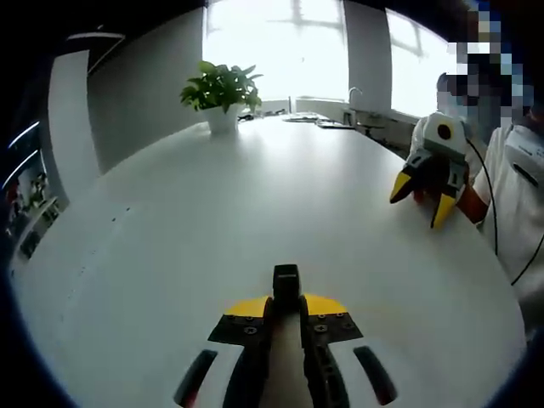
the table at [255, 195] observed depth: 25.6 centimetres
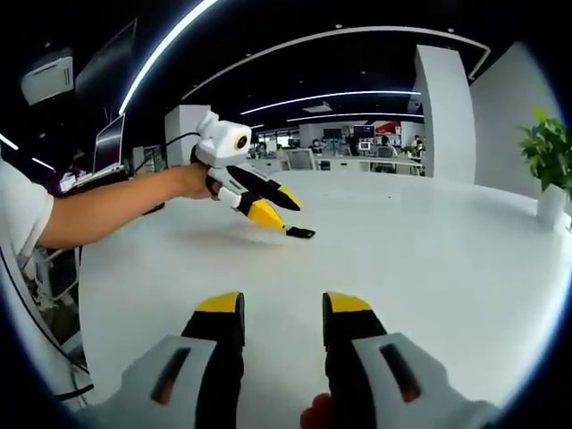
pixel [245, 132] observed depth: 26.4 centimetres
